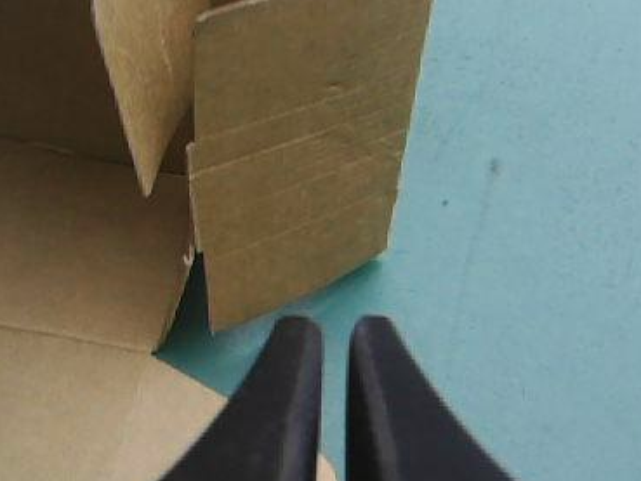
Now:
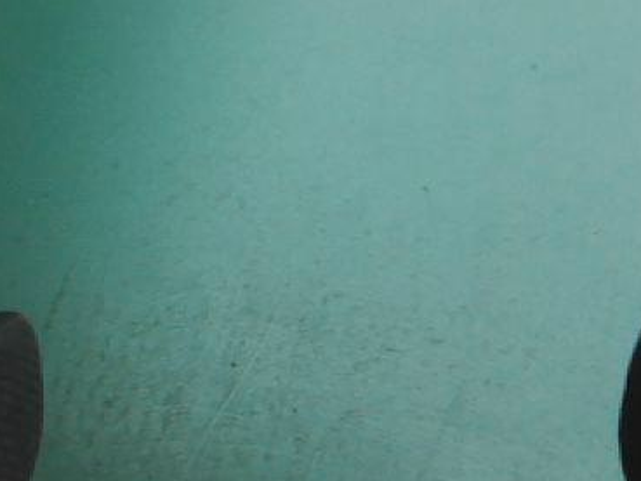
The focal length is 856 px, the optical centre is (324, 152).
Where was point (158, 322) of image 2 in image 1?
hidden
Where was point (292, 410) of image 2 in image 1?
hidden
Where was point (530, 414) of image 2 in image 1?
[538, 101]
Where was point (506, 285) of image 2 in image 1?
[525, 30]
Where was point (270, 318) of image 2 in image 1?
hidden
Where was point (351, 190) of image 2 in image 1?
out of view
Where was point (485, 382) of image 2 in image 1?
[506, 81]
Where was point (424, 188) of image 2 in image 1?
out of view
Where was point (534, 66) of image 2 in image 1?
out of view
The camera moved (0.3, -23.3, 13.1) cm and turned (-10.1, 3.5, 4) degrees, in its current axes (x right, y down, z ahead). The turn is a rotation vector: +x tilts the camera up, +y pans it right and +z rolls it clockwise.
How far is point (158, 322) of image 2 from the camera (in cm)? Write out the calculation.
Same point in image 1: hidden, so can't triangulate
Estimated depth ~ 36.6 cm
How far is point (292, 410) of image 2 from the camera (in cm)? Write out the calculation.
Same point in image 1: hidden, so can't triangulate
Estimated depth ~ 35.5 cm
